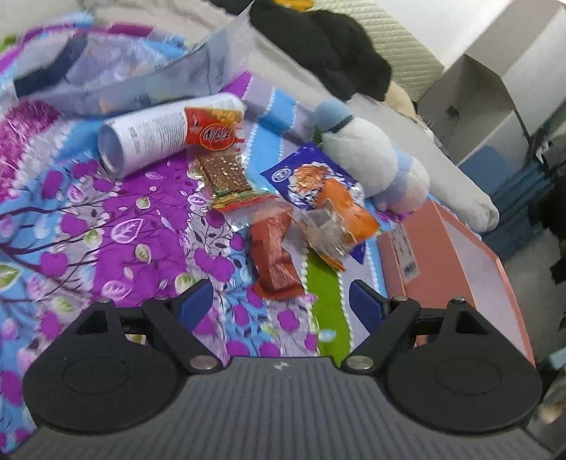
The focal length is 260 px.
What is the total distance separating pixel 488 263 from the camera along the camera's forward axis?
460 mm

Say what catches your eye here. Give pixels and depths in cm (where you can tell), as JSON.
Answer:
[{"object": "white tube", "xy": [166, 131], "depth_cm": 23.4}, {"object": "red packet", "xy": [274, 255], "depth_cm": 24.8}, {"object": "brown bar", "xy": [226, 173], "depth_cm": 30.1}, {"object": "orange packet", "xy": [340, 212], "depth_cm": 31.1}, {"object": "clear plastic bag", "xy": [142, 71]}]

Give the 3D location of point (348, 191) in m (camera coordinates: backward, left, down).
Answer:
(-0.346, -0.088, -0.041)

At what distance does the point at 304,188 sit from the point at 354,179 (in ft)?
0.258

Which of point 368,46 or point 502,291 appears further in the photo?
point 368,46

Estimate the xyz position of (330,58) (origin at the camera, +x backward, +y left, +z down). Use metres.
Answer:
(-0.602, -0.126, -0.436)

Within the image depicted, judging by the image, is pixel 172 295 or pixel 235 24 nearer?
pixel 172 295

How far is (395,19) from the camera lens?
4.218 feet

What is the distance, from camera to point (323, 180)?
1.168 ft

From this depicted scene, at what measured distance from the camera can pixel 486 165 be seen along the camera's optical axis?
149.1cm

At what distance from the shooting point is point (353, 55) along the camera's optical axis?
69.4 cm

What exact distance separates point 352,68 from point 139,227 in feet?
2.580

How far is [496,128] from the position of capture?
1420mm

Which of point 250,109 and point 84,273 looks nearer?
point 84,273

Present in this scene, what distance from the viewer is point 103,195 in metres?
0.196

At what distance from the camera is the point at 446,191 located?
67.7cm

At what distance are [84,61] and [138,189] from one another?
0.186 meters

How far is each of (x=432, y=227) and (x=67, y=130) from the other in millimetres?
440
